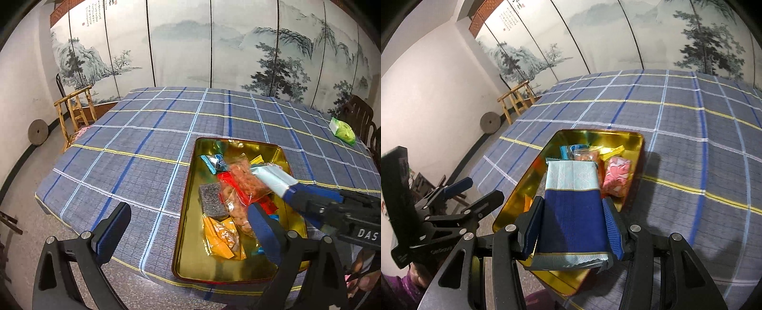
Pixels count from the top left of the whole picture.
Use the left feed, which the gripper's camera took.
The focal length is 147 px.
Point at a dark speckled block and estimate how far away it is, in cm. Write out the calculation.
Position in the image: (211, 200)
Edges: (201, 205), (221, 199)
Apparent size = √((221 - 201)² + (205 - 199)²) = 21 px
Actual size ≈ 3.0 cm
Distance from the camera = focal length × actual size / apparent size = 147 × 3.0 / 21 = 21.0 cm
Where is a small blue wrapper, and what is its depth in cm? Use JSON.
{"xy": [214, 162], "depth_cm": 26.6}
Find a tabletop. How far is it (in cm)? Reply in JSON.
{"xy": [143, 133], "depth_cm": 38.2}
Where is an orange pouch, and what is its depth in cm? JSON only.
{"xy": [221, 235], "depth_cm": 16.1}
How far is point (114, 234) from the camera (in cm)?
7.7
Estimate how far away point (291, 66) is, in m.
0.76
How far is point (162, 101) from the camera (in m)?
0.54
